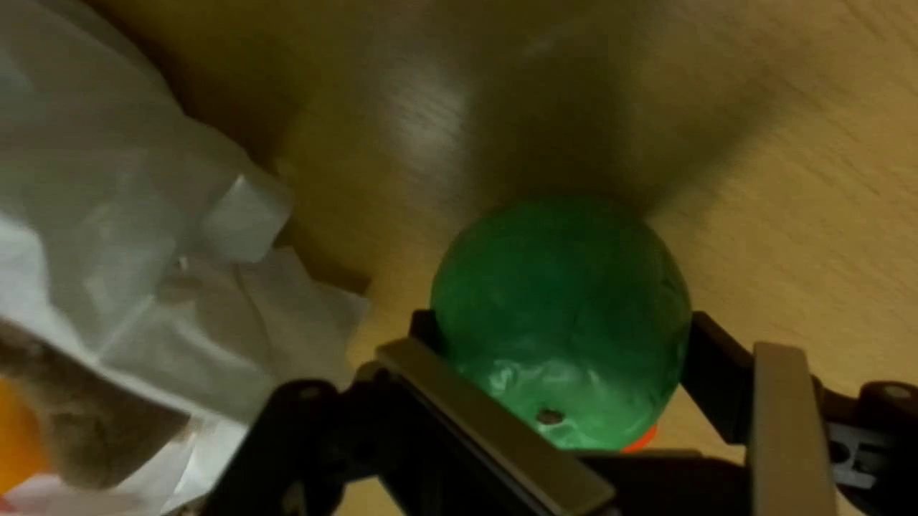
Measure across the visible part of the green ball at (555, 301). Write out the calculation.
Physical span ≈ 7.0 cm
Opposite edges: (462, 231), (675, 391)
Apparent span = sqrt((675 - 462)^2 + (391 - 231)^2) = 266 px
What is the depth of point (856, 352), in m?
0.237
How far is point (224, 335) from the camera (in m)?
0.142
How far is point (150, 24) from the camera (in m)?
0.173
